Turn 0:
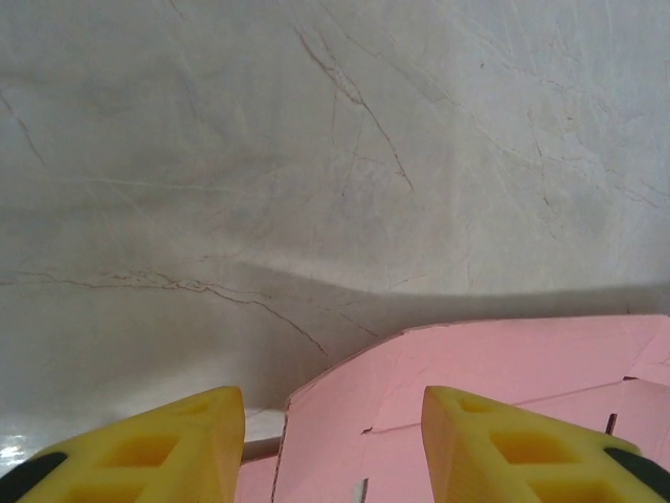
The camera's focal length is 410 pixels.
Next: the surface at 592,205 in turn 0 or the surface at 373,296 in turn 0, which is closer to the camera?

The surface at 373,296 in turn 0

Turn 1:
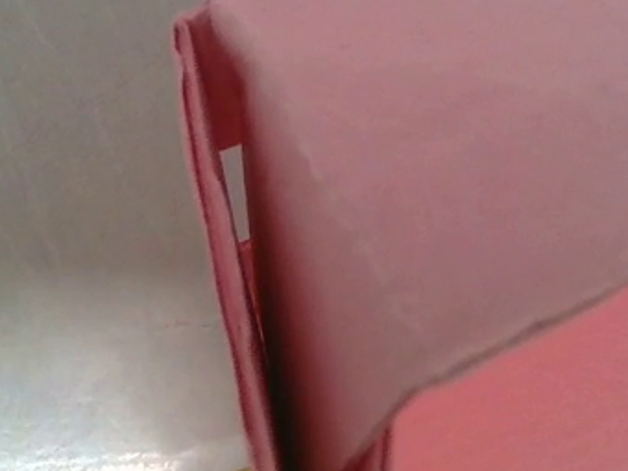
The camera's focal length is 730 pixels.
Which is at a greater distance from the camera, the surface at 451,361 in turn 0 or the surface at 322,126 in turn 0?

The surface at 451,361 in turn 0

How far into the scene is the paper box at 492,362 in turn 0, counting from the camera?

Around 14.8 cm

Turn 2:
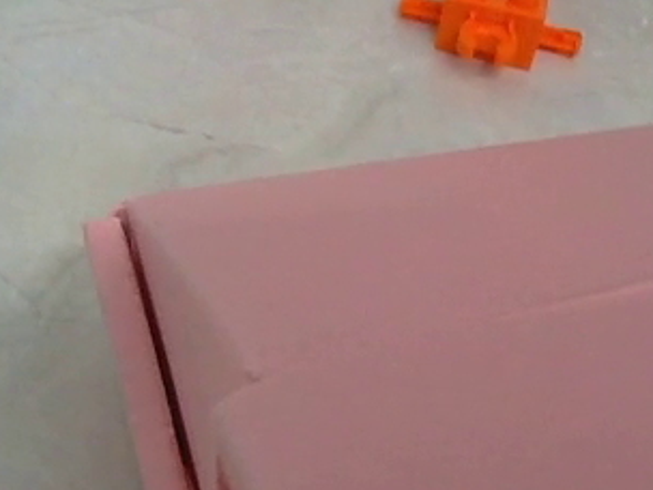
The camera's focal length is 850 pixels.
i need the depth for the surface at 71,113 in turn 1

Around 10.4 cm

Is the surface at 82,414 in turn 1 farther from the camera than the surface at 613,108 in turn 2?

No

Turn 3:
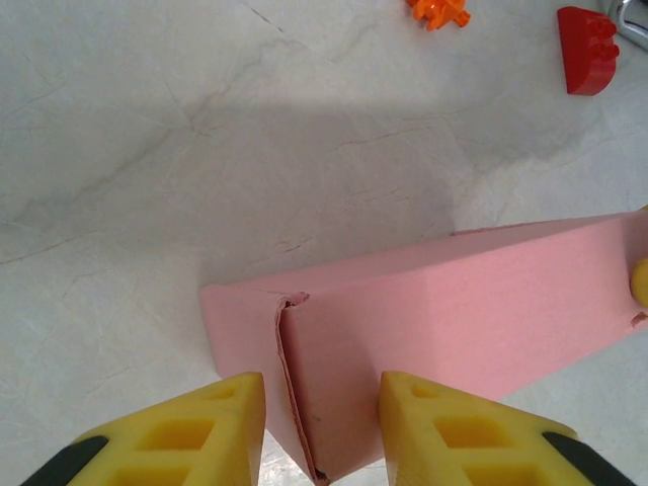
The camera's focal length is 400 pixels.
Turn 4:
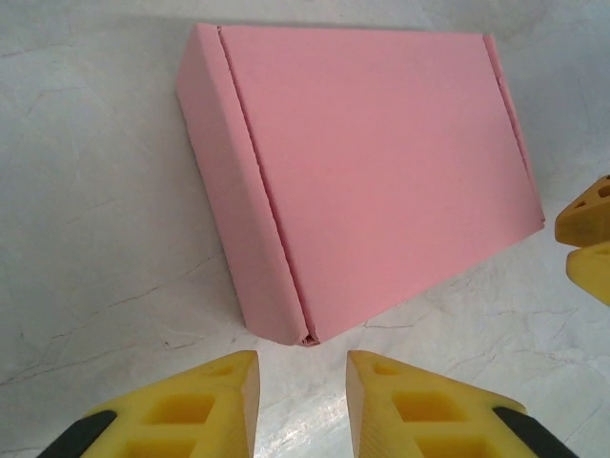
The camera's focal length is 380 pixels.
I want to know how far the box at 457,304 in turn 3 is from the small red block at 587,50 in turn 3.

Around 27.8 cm

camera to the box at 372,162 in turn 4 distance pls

Around 13.2 cm

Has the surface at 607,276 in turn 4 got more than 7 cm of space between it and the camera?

Yes

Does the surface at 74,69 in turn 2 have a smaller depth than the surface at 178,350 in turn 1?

No

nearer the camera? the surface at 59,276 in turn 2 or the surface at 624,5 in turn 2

The surface at 59,276 in turn 2

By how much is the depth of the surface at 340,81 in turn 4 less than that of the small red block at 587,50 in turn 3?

14.9 cm

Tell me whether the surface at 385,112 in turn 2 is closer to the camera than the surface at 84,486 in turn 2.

No

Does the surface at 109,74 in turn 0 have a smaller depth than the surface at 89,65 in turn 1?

Yes

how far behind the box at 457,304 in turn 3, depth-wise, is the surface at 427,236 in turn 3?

Around 12.4 cm

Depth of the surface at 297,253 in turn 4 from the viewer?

Around 11.3 cm

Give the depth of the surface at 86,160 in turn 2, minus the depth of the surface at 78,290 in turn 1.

10.8 cm

